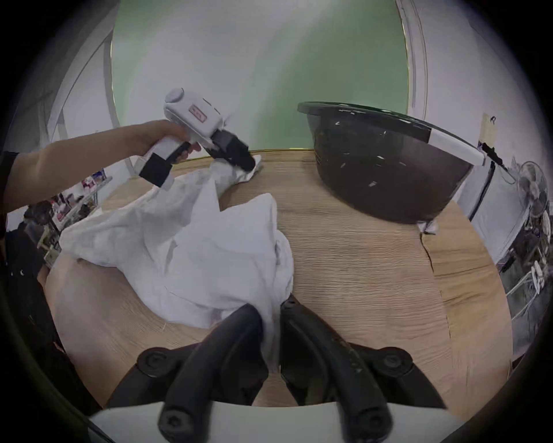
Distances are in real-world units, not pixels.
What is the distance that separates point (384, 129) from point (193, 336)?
0.930 feet

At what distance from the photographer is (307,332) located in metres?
0.06

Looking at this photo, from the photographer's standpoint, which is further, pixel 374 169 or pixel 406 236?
pixel 406 236

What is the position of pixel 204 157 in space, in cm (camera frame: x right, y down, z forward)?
(-26.4, -23.6, 53.0)

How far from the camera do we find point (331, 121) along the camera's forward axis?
17.0 centimetres

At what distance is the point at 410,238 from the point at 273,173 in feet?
0.99

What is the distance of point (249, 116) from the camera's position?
0.43 m

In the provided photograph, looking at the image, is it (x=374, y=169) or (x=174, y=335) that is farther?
(x=374, y=169)

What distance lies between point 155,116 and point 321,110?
2.074ft

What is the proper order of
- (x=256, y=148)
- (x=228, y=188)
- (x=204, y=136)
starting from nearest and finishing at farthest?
1. (x=204, y=136)
2. (x=228, y=188)
3. (x=256, y=148)

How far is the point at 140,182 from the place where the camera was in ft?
1.52

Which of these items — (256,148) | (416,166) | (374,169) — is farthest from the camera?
(256,148)

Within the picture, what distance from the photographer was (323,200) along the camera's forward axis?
0.885 feet

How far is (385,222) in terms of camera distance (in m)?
0.22

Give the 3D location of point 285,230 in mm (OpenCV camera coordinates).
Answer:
(12, 12, 224)

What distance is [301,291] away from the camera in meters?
0.16

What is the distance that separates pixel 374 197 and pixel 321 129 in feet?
0.41

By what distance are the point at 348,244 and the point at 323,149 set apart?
0.486 ft

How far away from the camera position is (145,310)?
0.14 metres

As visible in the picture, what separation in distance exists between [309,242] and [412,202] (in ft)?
0.51

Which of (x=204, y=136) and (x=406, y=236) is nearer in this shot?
(x=406, y=236)

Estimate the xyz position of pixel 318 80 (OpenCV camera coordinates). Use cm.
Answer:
(11.6, -39.6, 33.5)

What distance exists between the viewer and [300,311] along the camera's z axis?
0.253ft
